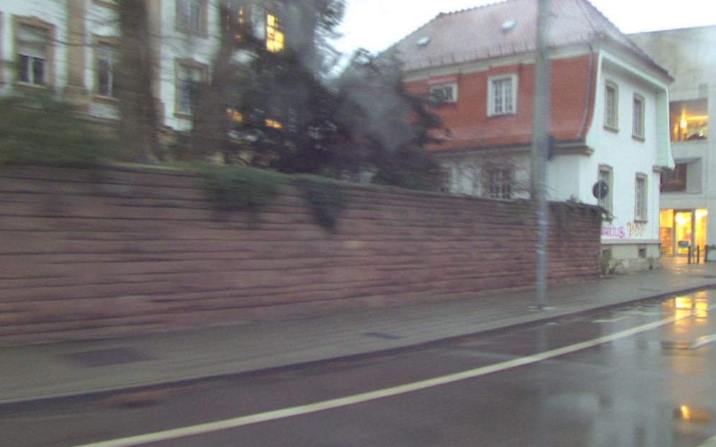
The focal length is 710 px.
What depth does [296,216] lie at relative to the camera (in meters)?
12.5

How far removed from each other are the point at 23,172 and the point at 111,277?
1.79 m

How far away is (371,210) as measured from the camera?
46.2 ft

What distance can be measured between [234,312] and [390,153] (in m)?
6.11

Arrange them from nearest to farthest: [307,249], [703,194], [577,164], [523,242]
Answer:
1. [307,249]
2. [523,242]
3. [577,164]
4. [703,194]

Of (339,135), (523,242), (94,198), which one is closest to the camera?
(94,198)

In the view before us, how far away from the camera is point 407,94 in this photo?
60.5 ft

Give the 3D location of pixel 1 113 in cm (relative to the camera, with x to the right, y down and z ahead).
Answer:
(-467, -138, 948)

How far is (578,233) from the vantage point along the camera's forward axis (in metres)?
21.6

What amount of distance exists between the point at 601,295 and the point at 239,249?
9.89 m

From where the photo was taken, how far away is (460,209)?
652 inches

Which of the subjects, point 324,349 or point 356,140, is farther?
point 356,140

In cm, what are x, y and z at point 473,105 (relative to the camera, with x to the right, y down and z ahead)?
(446, -436, 2716)

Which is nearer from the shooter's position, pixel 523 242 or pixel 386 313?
pixel 386 313

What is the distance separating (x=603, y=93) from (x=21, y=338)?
21.6 m

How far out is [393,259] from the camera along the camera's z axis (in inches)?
578

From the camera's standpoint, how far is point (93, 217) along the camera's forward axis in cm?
995

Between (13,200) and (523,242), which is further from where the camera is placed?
(523,242)

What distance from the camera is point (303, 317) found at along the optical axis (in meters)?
12.5

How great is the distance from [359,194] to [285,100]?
137 inches

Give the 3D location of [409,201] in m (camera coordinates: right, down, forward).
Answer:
(1.11, -0.45, 15.02)

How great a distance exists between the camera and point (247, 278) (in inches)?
462

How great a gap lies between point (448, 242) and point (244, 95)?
222 inches
